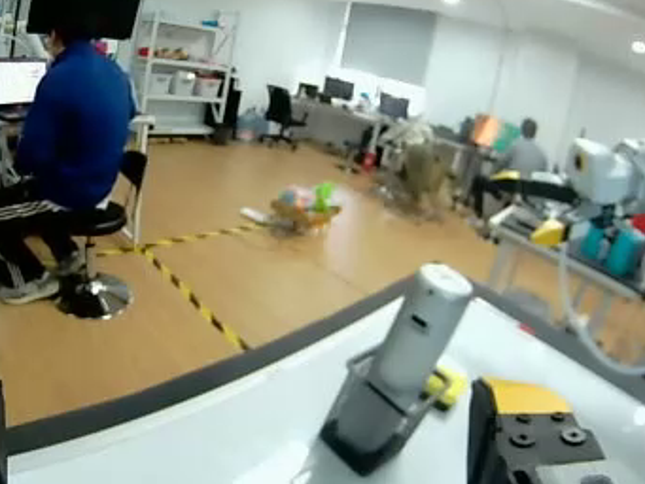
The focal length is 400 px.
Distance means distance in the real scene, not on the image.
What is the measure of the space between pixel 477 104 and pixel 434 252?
2.522 m

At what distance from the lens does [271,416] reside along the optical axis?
0.373 meters

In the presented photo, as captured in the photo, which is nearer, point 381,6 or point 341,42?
point 381,6

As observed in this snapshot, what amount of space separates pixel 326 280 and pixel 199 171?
1961mm

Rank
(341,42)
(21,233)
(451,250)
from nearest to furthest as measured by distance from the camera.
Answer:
(21,233)
(451,250)
(341,42)

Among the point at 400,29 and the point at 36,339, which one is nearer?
the point at 36,339

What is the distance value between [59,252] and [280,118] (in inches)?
167.14

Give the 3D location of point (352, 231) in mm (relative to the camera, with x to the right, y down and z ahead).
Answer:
(241, -80, 3172)

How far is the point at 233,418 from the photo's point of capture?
355 mm

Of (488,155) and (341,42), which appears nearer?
(488,155)

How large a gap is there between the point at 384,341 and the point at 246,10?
17.757 feet

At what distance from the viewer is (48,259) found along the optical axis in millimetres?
1645

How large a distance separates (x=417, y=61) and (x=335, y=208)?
127.18 inches

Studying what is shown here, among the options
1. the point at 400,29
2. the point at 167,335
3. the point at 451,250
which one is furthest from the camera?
the point at 400,29

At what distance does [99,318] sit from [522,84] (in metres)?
4.918

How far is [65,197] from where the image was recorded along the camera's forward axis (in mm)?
1208

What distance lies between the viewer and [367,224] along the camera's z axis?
11.308 ft

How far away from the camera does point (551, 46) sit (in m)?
3.847

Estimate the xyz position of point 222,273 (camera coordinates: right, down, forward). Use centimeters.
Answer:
(-53.3, 17.1, 209.9)

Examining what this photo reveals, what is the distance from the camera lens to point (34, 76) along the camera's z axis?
140.7cm

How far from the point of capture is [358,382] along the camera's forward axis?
1.051ft

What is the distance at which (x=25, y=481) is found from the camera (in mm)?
207

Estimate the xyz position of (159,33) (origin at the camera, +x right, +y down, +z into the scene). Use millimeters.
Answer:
(-1849, -2495, 4002)
